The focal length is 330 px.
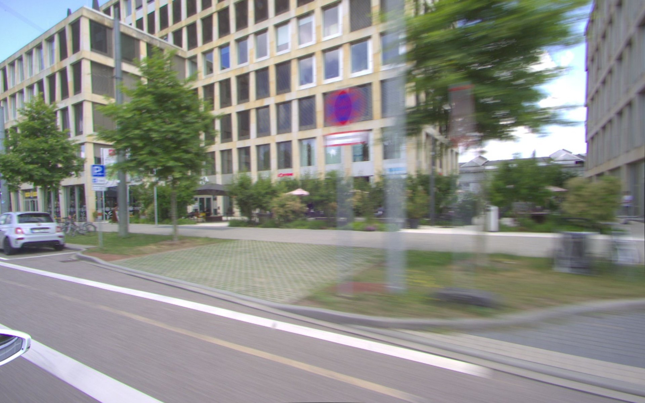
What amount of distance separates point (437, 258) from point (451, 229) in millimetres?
9895

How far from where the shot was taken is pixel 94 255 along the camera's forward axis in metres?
10.8

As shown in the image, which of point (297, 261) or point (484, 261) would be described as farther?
point (297, 261)

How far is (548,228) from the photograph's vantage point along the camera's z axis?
14.4 metres

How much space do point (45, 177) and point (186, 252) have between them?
618 inches

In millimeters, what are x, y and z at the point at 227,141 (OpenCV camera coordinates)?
(-10544, -7009, 36603)

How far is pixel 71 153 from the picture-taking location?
21.1 metres

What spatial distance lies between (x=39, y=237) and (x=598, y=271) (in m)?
16.7

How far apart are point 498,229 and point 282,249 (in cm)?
992

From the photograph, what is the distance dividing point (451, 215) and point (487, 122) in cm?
1592

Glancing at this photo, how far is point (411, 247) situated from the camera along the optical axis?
36.1 feet

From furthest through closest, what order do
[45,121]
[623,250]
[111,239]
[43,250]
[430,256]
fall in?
[45,121] > [111,239] > [43,250] > [430,256] > [623,250]

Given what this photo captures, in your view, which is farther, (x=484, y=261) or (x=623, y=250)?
(x=484, y=261)

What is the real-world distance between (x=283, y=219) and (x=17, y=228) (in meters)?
11.2

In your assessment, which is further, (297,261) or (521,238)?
(521,238)

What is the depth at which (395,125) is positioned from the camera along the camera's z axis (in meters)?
4.83

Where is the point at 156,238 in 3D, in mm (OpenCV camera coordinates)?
(-8037, 1436, 15960)

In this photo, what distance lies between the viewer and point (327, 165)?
98.6ft

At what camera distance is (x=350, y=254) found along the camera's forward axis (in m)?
9.90

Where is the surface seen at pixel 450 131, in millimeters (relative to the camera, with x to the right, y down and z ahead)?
(3177, -1826, 8190)

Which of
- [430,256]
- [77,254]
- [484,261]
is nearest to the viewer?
[484,261]

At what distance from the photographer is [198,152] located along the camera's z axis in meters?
15.4

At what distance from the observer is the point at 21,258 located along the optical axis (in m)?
10.7
